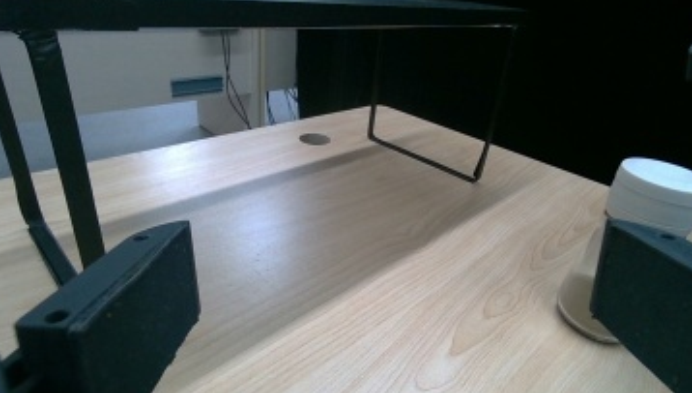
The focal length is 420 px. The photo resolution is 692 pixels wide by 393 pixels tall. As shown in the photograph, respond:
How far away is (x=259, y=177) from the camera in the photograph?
2.176 feet

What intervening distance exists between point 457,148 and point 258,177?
41.3 cm

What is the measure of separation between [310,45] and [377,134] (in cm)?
107.0

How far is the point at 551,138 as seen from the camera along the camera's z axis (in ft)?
3.571

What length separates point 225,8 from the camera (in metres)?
0.272

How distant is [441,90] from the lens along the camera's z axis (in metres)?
1.334

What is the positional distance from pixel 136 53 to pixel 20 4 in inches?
61.77

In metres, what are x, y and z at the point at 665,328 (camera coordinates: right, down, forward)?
(0.063, 0.026, 0.081)

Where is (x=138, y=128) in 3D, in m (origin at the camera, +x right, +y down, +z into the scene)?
(-1.201, -0.390, 2.437)

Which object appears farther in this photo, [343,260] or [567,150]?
[567,150]

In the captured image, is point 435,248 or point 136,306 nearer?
point 136,306

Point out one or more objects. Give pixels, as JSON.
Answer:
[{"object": "jar", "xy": [646, 217]}]

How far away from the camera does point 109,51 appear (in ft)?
4.937

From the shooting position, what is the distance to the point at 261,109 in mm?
2038

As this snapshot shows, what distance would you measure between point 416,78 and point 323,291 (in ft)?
3.679

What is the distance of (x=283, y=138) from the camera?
834 millimetres

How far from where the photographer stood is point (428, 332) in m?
0.380

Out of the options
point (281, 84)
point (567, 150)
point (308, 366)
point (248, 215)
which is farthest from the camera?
point (281, 84)
